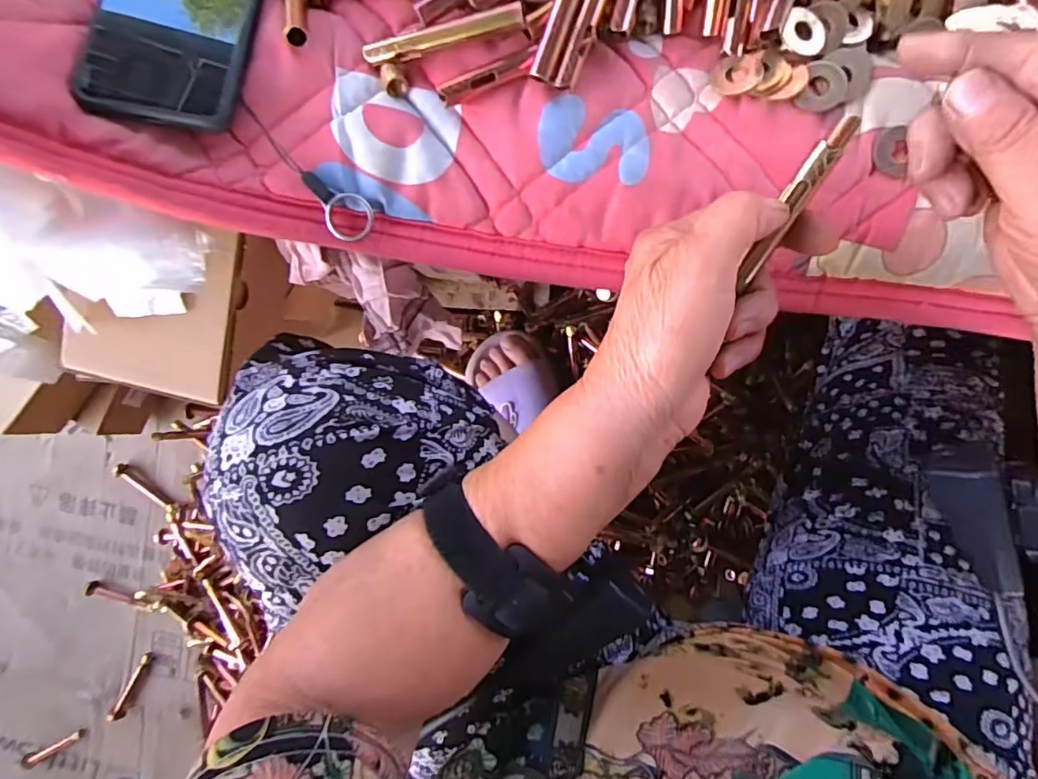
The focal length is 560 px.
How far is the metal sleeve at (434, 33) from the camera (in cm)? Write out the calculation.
Edge pixels: (363, 57), (522, 13)
True size ≈ 8.3 cm
Size in pixels = √((522 - 363)² + (57 - 13)²) = 165 px
Depth = focal length · true size / size in pixels = 560 · 8.3 / 165 = 28.2 cm
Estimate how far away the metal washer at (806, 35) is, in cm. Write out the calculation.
Edge pixels: (804, 7), (804, 56)
True size ≈ 2.4 cm
Size in pixels = 56 - 7 = 49 px
Depth = focal length · true size / size in pixels = 560 · 2.4 / 49 = 27.4 cm
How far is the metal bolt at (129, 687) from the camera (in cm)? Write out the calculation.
Edge pixels: (152, 651), (112, 722)
True size ≈ 12.0 cm
Size in pixels = √((152 - 112)² + (722 - 651)²) = 81 px
Depth = focal length · true size / size in pixels = 560 · 12.0 / 81 = 83.0 cm
